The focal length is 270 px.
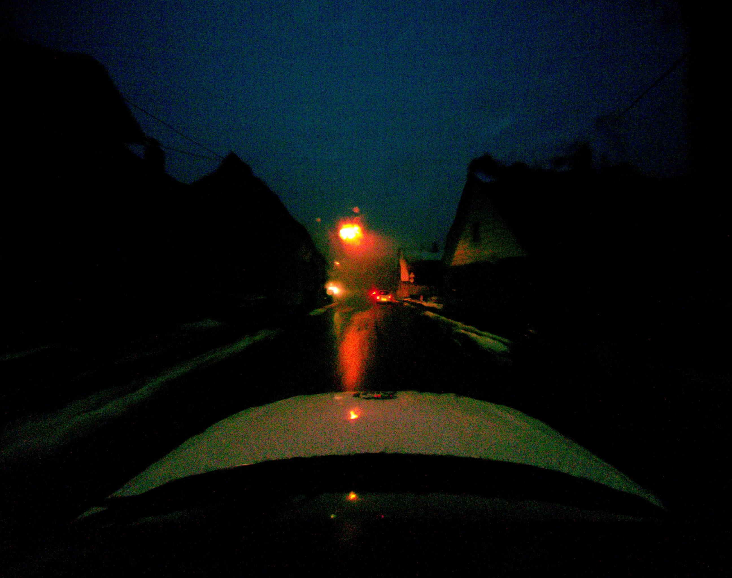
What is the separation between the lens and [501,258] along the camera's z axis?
1127 centimetres

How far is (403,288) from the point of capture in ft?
119

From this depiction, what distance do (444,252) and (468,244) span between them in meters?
2.55

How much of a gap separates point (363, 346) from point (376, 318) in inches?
275

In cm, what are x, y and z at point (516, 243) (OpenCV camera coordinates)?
(549, -162, 1037)

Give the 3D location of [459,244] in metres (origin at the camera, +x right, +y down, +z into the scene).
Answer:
(4.74, -2.30, 14.76)

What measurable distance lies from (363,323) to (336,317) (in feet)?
105

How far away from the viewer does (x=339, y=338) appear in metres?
8.34

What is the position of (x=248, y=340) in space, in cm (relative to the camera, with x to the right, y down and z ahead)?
(-342, 147, 766)

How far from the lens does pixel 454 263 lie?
15.2m

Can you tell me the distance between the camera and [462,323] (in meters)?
11.4

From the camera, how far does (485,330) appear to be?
30.4 ft

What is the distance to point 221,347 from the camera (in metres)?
6.41

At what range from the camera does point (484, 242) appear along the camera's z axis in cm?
1245

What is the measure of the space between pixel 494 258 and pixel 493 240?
77 centimetres

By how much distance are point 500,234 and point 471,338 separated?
205 inches

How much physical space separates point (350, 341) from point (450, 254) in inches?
402

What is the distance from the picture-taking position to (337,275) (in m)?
43.6
